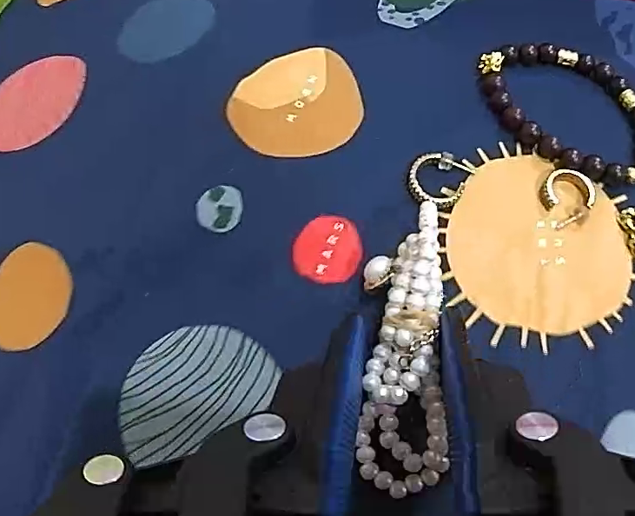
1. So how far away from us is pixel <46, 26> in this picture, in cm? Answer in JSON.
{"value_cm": 20.3}
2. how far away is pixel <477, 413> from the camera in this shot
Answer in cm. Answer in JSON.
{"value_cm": 8.0}
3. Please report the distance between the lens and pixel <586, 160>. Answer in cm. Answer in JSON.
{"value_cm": 15.5}
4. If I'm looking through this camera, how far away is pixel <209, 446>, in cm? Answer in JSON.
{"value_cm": 7.4}
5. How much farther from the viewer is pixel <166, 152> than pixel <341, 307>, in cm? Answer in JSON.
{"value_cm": 2.4}
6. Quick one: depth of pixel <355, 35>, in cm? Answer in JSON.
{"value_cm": 18.6}
